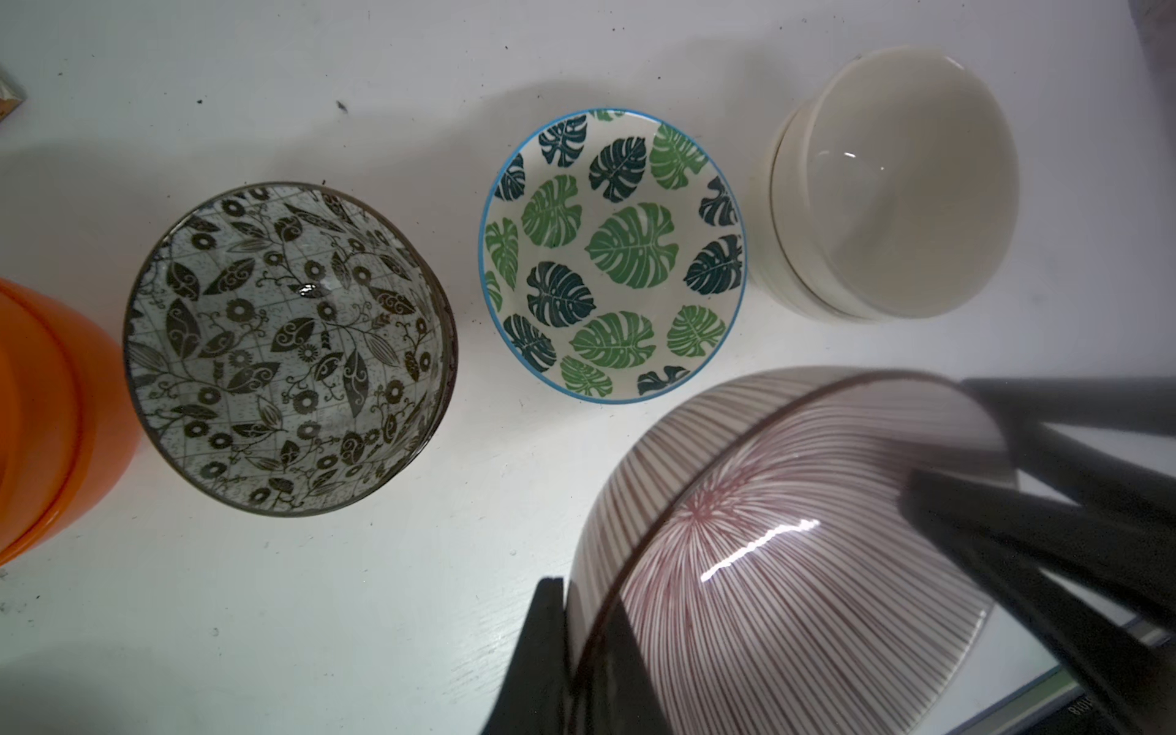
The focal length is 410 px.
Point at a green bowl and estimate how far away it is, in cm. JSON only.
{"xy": [610, 254], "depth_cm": 22.8}
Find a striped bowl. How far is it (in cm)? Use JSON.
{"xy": [782, 540], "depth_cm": 13.3}
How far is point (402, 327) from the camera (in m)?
0.198
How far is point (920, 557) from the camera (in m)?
0.121
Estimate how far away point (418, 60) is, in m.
0.237
